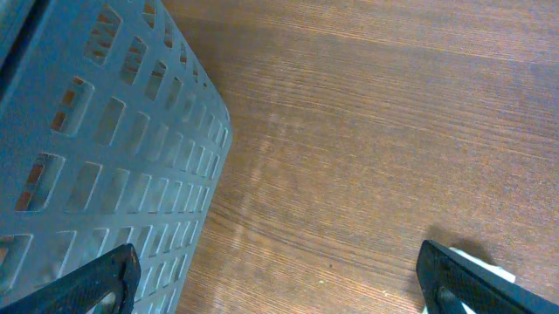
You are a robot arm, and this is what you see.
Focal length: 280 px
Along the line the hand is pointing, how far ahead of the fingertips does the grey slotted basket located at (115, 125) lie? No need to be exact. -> 8 cm
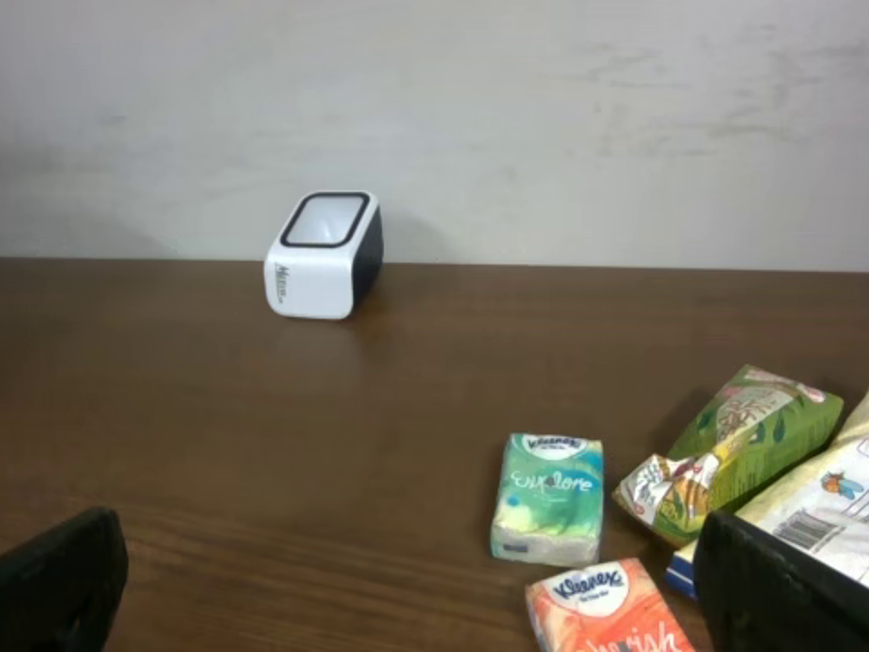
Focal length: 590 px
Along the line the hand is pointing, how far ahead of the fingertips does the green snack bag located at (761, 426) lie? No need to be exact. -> 17 cm
